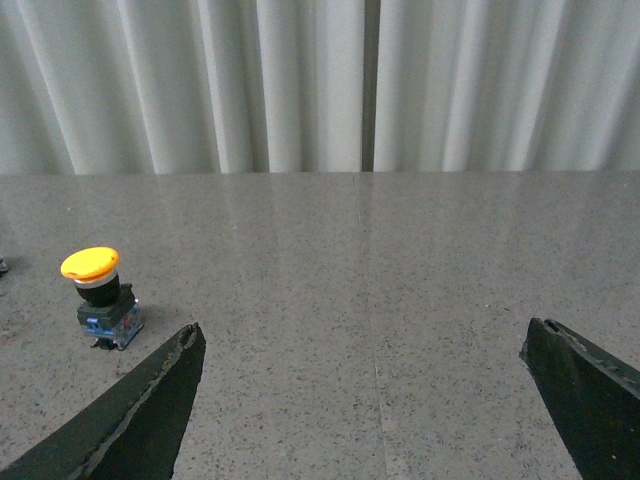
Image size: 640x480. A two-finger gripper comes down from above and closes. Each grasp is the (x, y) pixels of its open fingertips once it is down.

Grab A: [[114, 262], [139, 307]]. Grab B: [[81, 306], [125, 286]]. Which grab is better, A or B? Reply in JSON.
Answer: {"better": "A", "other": "too_narrow"}

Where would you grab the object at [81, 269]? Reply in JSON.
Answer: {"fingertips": [[57, 306], [141, 278]]}

